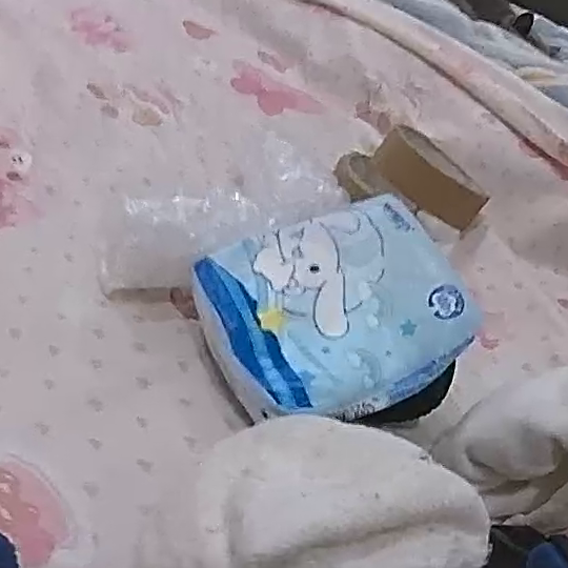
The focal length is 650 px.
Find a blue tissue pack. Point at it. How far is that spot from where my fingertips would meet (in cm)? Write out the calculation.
Where the fingertips would meet: pixel (267, 525), depth ≈ 13.1 cm
Blue tissue pack: pixel (340, 311), depth ≈ 18.6 cm
Forward = object depth − fingertip depth = 18.6 − 13.1 = 5.5 cm
Right of the fingertips ≈ 2.1 cm
Down from the fingertips ≈ -4.8 cm
Total distance = √(forward² + right² + down²) = √(5.5² + 2.1² + (-4.8)²) = 7.6 cm
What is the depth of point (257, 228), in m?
0.194
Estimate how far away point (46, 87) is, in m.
0.286
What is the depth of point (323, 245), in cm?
19.1
